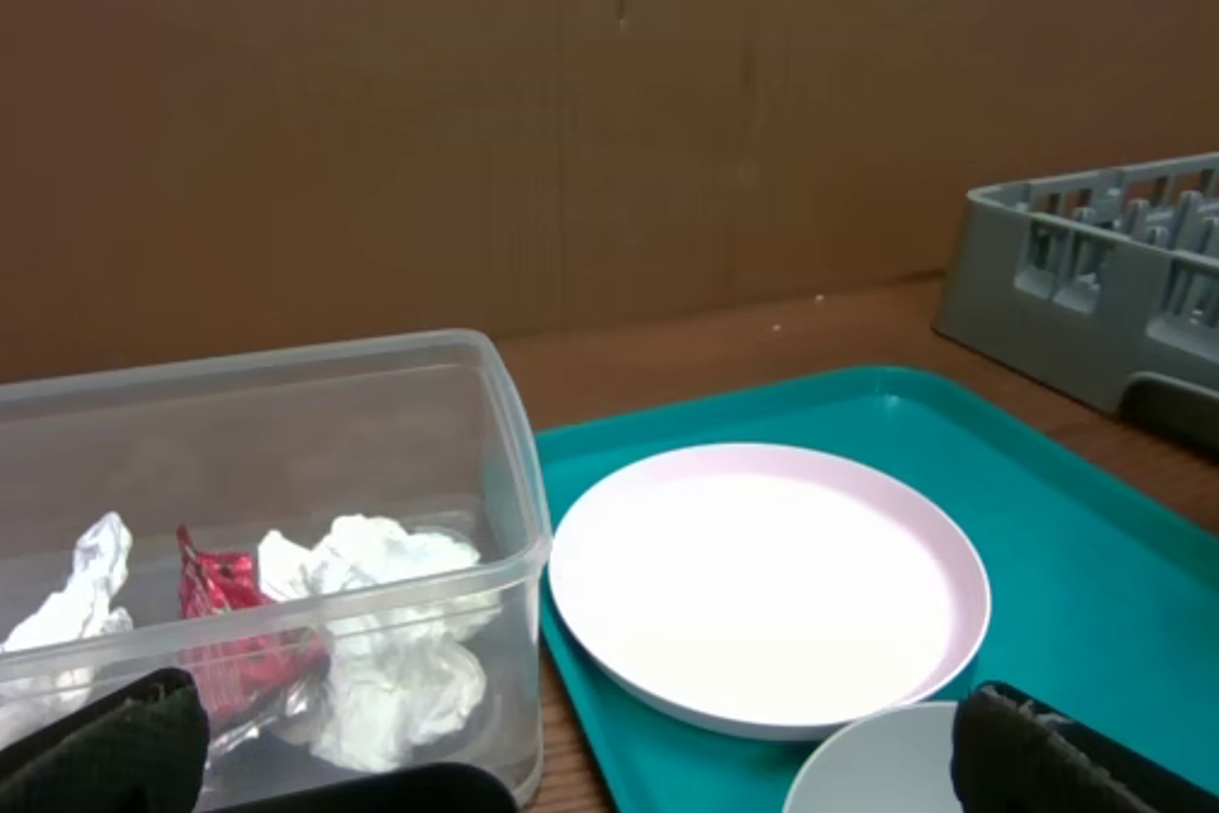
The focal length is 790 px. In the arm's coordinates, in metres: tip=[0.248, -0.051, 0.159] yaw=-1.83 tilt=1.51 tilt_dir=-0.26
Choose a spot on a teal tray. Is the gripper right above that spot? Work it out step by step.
Teal tray: at (1157, 635)
Where the gripper would land: below the picture
Offset right in the picture: about 0.235 m
Offset up in the picture: about 0.175 m
Picture right, in the arm's axes = (cos(yaw), sin(yaw)) = (cos(-1.83), sin(-1.83)) = (-0.256, -0.967)
Picture up, in the arm's axes = (-sin(yaw), cos(yaw)) = (0.967, -0.256)
Move = offset right * picture right + offset up * picture up = 0.235 * (-0.256, -0.967) + 0.175 * (0.967, -0.256) = (0.109, -0.272) m
Goal = tip + move = (0.248, -0.051) + (0.109, -0.272) = (0.357, -0.323) m
Distance to move = sqrt(0.109^2 + (-0.272)^2) = 0.293 m
Lined up (within 0.02 m)? 0.293 >= 0.02, so no
